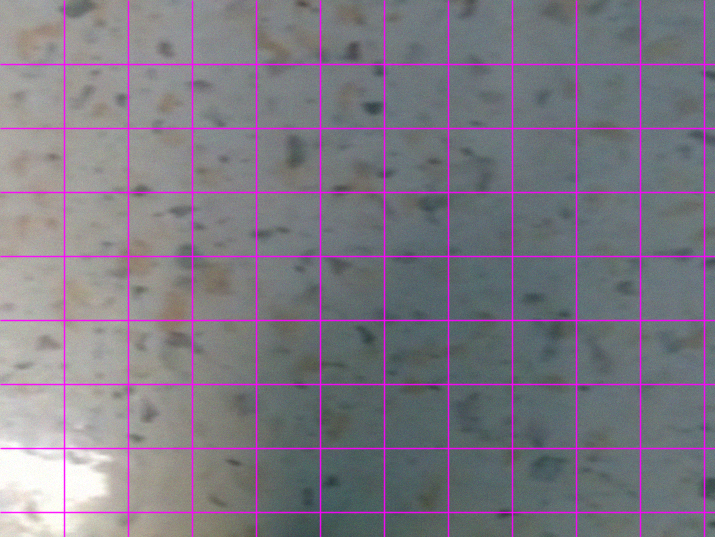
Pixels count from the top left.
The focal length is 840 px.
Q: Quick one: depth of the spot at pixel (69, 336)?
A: 90 mm
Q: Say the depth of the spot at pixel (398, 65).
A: 85 mm
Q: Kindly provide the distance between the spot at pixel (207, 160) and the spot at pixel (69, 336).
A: 25 mm
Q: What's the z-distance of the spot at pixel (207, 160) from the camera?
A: 86 mm
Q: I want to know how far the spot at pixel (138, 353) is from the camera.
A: 91 mm
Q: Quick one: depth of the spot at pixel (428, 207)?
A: 88 mm
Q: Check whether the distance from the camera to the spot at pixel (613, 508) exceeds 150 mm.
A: No
